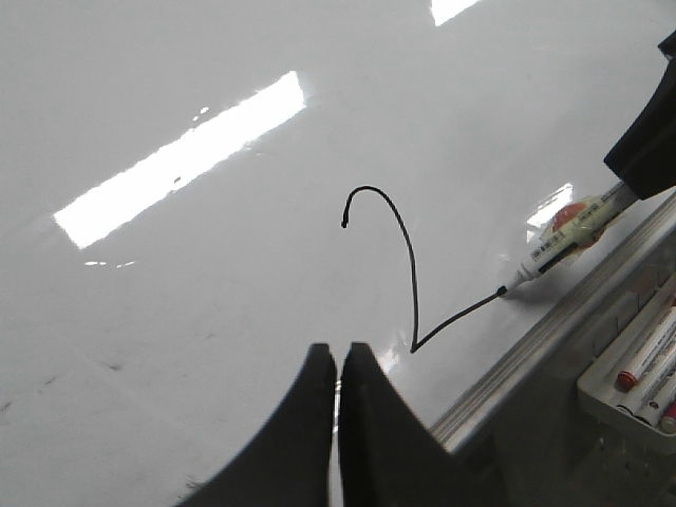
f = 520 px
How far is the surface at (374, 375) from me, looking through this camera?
Roughly 3.7 in from the viewpoint.
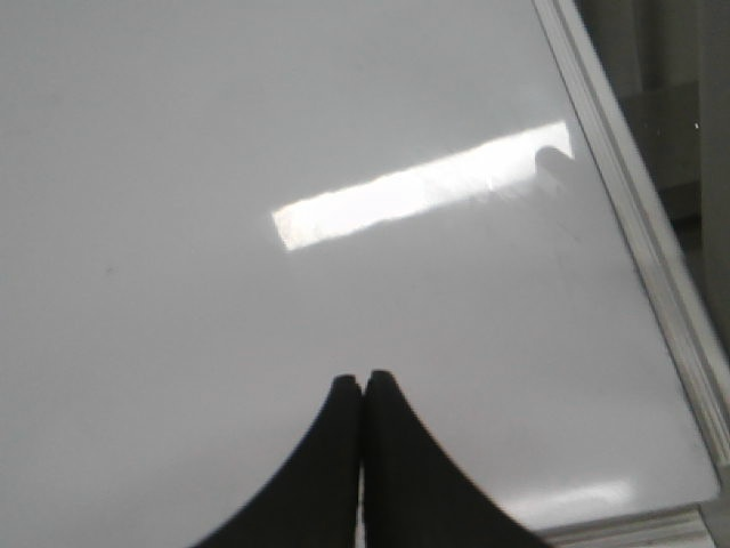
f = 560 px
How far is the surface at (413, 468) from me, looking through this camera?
Roughly 3.1 in from the viewpoint.
